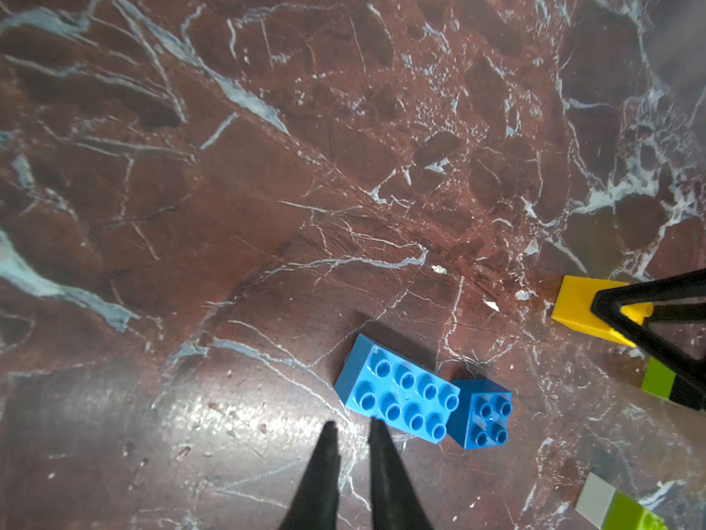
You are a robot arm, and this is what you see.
Measured from the camera, the spot at pixel (x=284, y=168) is 142 millimetres away.
Measured from the camera, the spot at pixel (x=308, y=224) is 149 millimetres away.
Measured from the camera, the spot at pixel (x=88, y=300) is 118 millimetres away.
Measured from the camera, the spot at pixel (x=137, y=56) is 118 millimetres away.
Measured from the camera, the spot at pixel (x=549, y=27) is 198 millimetres away.
Measured from the camera, the spot at pixel (x=159, y=365) is 129 millimetres away.
Along the camera's viewing axis, the spot at pixel (x=581, y=313) is 204 millimetres out.
